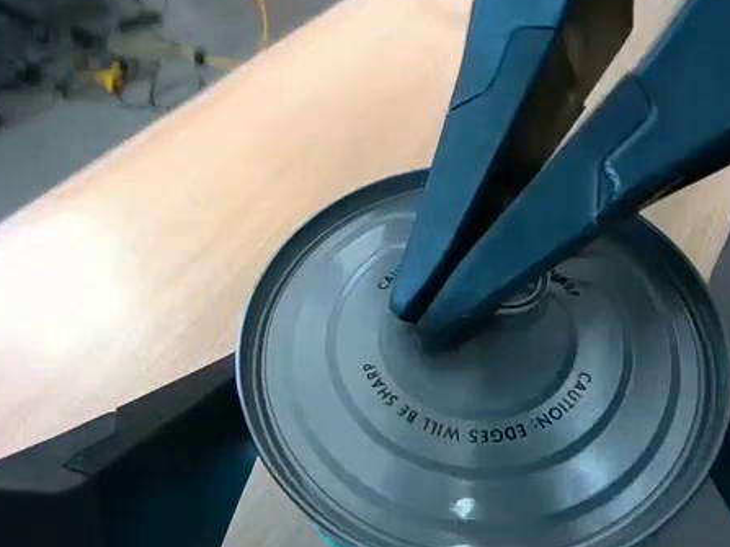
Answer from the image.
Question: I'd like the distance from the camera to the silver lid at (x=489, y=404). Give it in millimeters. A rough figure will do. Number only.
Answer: 83

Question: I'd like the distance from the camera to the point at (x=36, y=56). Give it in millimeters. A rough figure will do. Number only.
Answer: 2475

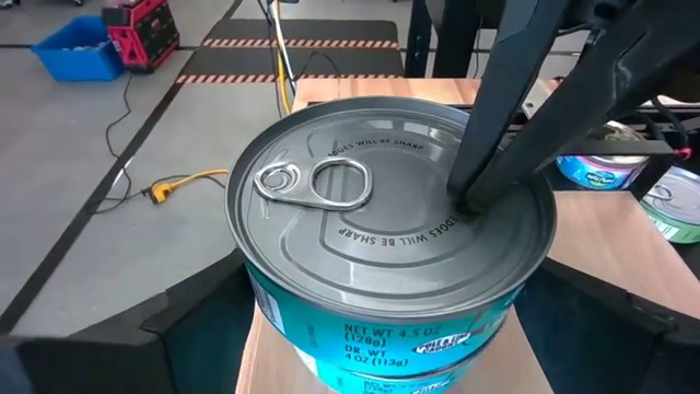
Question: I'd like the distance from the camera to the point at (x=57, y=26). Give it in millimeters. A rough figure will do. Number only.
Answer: 2794

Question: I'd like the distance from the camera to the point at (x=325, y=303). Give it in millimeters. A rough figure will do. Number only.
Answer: 66

